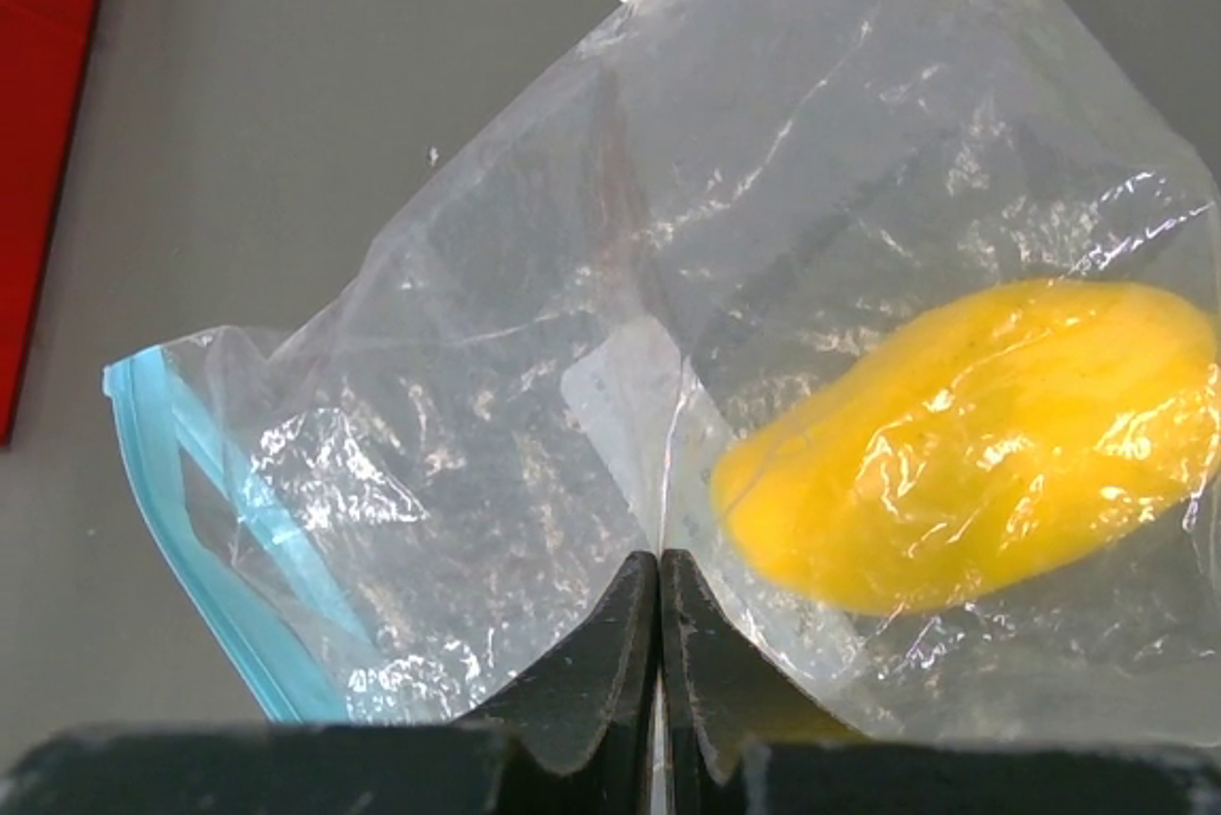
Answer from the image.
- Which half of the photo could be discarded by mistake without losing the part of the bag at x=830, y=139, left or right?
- Left.
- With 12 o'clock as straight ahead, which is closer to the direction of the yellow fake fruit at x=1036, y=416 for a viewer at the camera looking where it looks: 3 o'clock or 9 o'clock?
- 3 o'clock.
